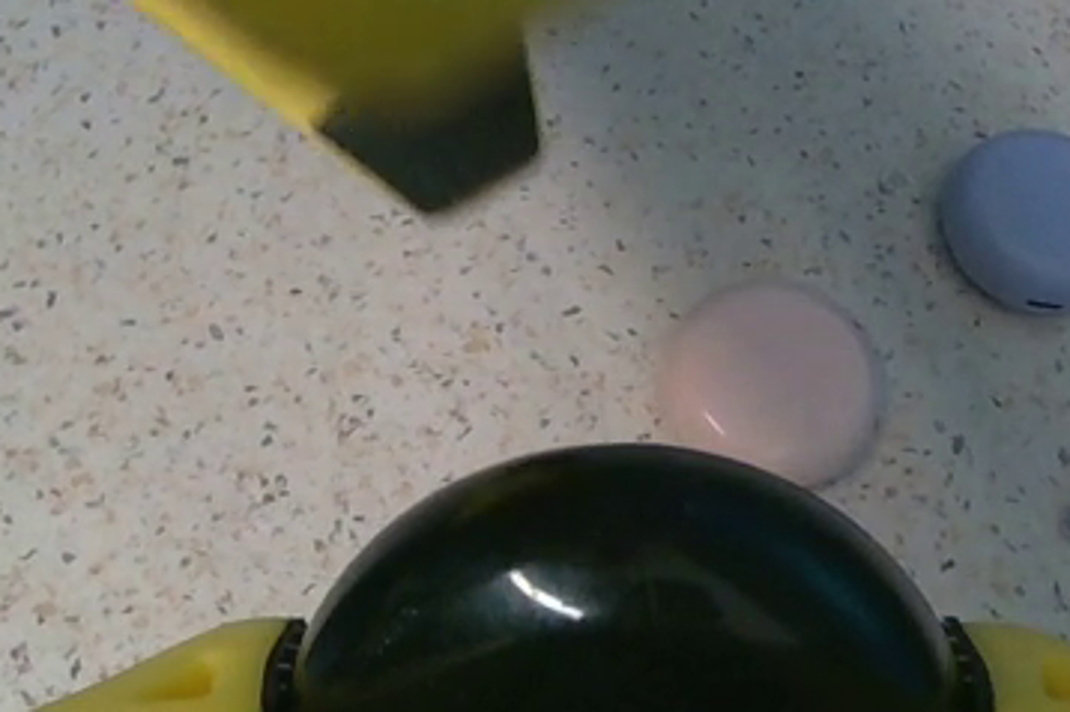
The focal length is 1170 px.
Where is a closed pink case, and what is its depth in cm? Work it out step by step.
Location: (769, 381)
Endpoints: (667, 341), (879, 413)
Size in the image = sqrt((879 - 667)**2 + (413 - 341)**2) = 224 px
True size ~ 5.0 cm
Distance from the camera = focal length * true size / size in the image = 1170 * 5.0 / 224 = 26.1 cm
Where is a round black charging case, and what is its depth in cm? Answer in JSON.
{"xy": [629, 704], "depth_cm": 6.9}
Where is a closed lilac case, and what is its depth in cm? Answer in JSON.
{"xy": [1038, 216], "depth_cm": 28.8}
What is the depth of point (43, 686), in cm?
22.9
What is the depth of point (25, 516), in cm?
24.4
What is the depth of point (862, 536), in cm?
7.9
